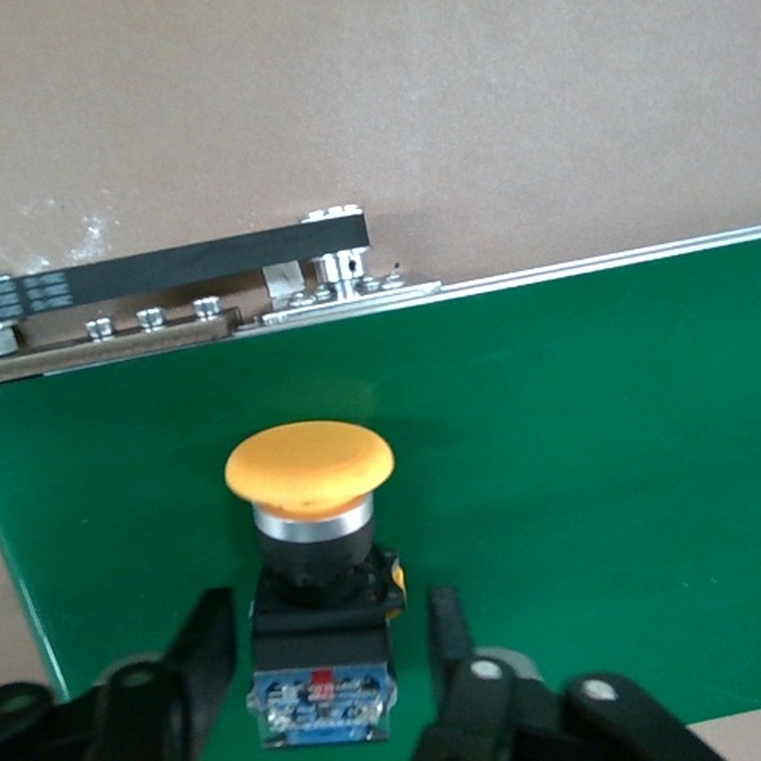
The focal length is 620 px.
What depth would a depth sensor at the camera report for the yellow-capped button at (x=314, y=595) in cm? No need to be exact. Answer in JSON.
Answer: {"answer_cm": 14}
